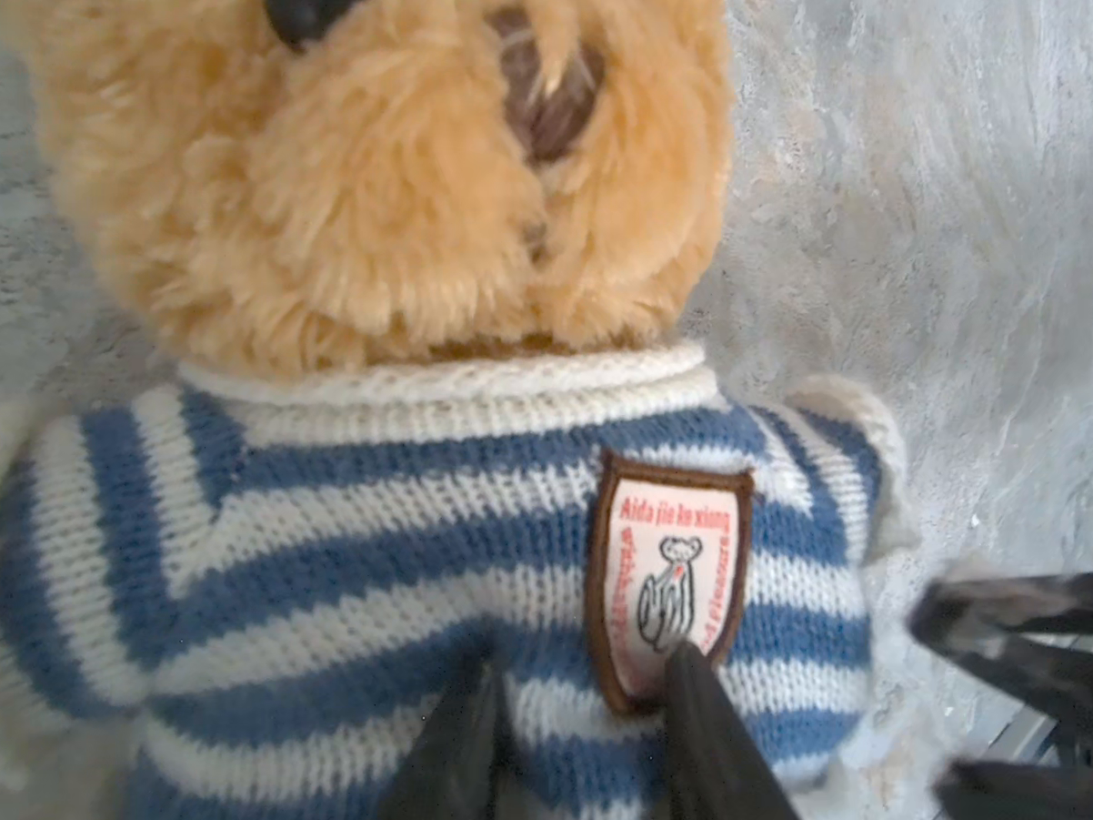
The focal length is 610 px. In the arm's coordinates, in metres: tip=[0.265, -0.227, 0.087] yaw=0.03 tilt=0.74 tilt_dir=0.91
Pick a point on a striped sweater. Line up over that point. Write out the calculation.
Striped sweater: at (231, 561)
Where the gripper would land: (575, 679)
Error right in the image ≈ -0.046 m
Error up in the image ≈ 0.017 m
Image right, in the arm's axes = (cos(yaw), sin(yaw)) = (cos(0.03), sin(0.03)) = (1.000, 0.030)
Image up, in the arm's axes = (-sin(yaw), cos(yaw)) = (-0.030, 1.000)
Move = error right × image right + error up × image up = -0.046 × (1.000, 0.030) + 0.017 × (-0.030, 1.000) = (-0.047, 0.016) m
Target = tip + move = (0.265, -0.227) + (-0.047, 0.016) = (0.218, -0.211) m
Distance to move = √((-0.047)² + 0.016²) = 0.050 m
Lined up before moving (within 0.02 m)? 0.050 ≥ 0.02, so no
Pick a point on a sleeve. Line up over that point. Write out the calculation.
Sleeve: at (67, 512)
Where the gripper would land: (575, 679)
Error right in the image ≈ -0.068 m
Error up in the image ≈ 0.025 m
Image right, in the arm's axes = (cos(yaw), sin(yaw)) = (cos(0.03), sin(0.03)) = (1.000, 0.030)
Image up, in the arm's axes = (-sin(yaw), cos(yaw)) = (-0.030, 1.000)
Move = error right × image right + error up × image up = -0.068 × (1.000, 0.030) + 0.025 × (-0.030, 1.000) = (-0.069, 0.023) m
Target = tip + move = (0.265, -0.227) + (-0.069, 0.023) = (0.196, -0.204) m
Distance to move = √((-0.069)² + 0.023²) = 0.073 m
Lined up before moving (within 0.02 m)? 0.073 ≥ 0.02, so no
